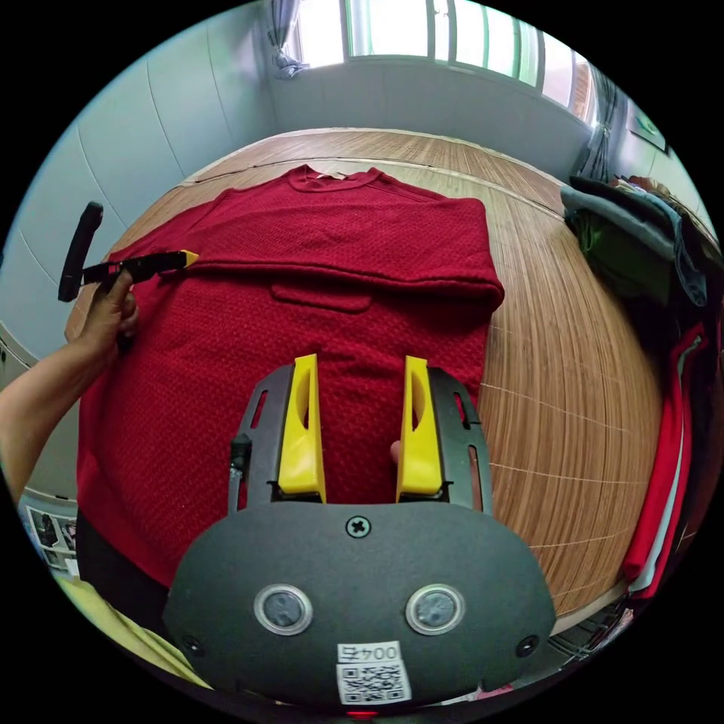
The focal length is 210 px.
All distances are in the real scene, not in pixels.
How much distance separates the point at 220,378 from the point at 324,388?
102mm

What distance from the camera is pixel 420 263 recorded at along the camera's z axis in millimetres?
212

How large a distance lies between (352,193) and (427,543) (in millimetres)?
422

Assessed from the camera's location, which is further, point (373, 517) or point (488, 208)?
point (488, 208)

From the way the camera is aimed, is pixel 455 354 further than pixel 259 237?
No

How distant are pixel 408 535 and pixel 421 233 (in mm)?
294

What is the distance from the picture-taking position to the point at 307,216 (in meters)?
0.26

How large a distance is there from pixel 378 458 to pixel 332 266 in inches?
7.21

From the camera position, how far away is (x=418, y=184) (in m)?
0.32

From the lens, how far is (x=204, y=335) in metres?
0.19

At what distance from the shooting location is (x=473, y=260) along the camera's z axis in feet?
0.65

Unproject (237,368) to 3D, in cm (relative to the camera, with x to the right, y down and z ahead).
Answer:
(-11.7, 0.0, 17.2)

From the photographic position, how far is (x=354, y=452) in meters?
0.15

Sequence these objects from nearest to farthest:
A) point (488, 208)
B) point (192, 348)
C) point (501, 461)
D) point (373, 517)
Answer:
point (373, 517) < point (501, 461) < point (192, 348) < point (488, 208)

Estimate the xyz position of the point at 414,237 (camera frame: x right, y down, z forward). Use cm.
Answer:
(6.1, -16.3, 23.1)

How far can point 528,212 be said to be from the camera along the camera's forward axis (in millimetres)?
304

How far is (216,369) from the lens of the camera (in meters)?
0.17

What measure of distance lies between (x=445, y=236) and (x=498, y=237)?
0.12 metres

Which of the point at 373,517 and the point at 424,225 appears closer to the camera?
the point at 373,517

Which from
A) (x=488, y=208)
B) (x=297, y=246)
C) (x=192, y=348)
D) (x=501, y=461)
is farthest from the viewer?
(x=488, y=208)

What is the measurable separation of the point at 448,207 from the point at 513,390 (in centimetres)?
27.7

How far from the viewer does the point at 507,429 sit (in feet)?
0.51

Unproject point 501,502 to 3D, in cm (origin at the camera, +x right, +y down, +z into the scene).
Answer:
(11.2, 11.0, 13.0)
